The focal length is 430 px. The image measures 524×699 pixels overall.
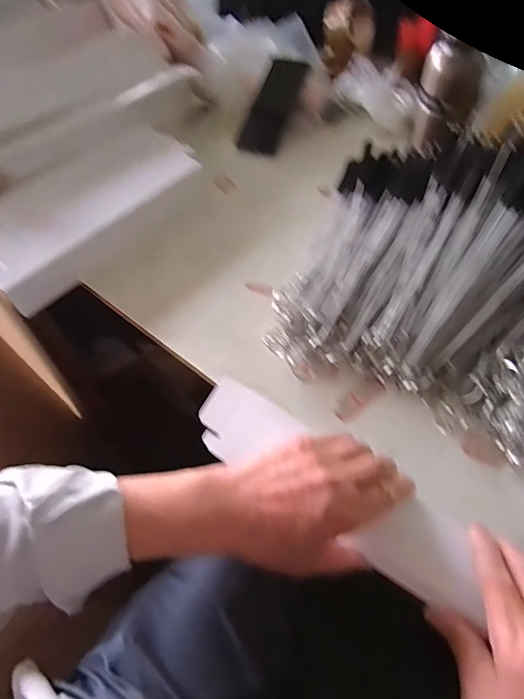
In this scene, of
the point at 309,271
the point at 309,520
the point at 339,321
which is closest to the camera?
the point at 309,520

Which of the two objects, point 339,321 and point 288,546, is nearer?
point 288,546

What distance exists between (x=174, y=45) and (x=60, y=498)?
2.360 ft

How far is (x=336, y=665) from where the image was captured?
45.6 centimetres

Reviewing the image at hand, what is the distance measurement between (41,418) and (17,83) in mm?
643

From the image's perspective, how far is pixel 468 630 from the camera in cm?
29.1

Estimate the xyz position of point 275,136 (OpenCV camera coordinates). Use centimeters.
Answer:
(2.2, -33.6, 67.6)

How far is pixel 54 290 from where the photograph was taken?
1.740 ft

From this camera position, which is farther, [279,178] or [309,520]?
[279,178]

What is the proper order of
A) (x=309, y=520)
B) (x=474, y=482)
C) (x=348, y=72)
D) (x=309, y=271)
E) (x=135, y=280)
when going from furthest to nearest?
(x=348, y=72)
(x=135, y=280)
(x=309, y=271)
(x=474, y=482)
(x=309, y=520)

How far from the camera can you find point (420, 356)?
0.423 m

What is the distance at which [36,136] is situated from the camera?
2.027 ft

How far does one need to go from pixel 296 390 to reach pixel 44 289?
0.328 meters

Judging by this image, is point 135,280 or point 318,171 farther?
point 318,171

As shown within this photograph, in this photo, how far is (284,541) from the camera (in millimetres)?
294

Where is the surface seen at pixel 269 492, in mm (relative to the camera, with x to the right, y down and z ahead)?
(6, 101, 301)

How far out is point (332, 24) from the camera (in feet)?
2.406

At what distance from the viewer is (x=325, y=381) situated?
0.458 meters

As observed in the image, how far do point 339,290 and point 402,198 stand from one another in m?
0.143

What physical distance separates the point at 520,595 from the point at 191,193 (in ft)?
1.861

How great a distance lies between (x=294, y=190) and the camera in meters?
0.651

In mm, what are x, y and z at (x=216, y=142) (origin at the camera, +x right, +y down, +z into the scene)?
(-73, -329, 682)

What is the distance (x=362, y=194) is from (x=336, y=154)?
0.551 feet
